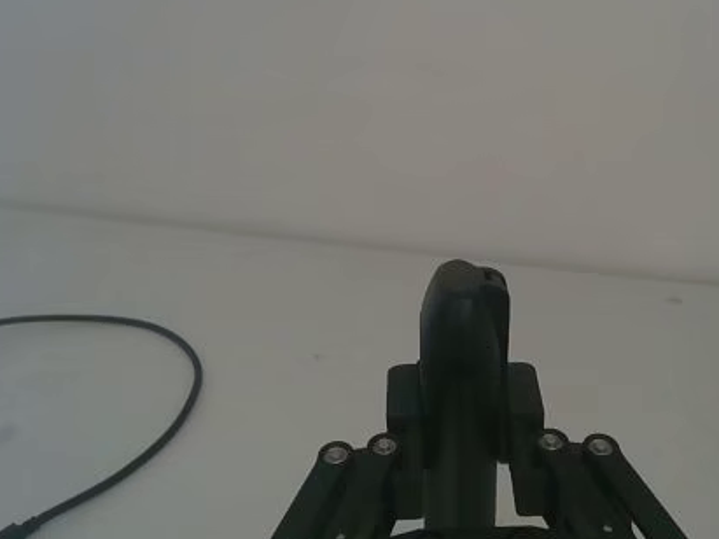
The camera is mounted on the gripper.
Could you estimate how far point (149,347) is from the camera (mm)?
=> 489mm
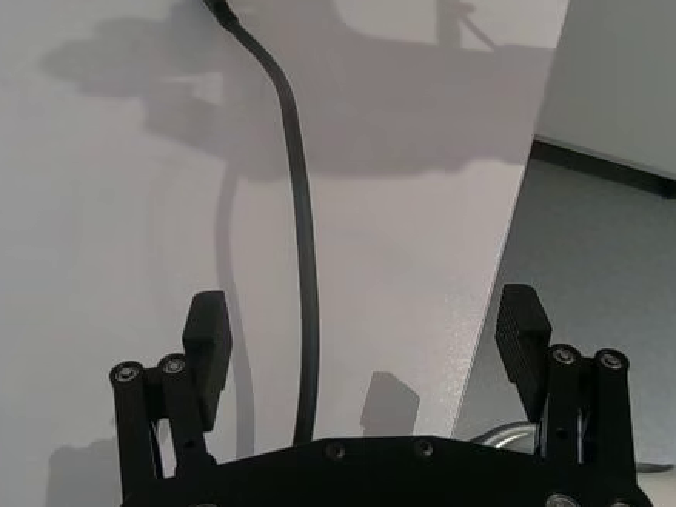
Could you estimate how far point (414,174) is from the camera (mm)?
=> 314mm
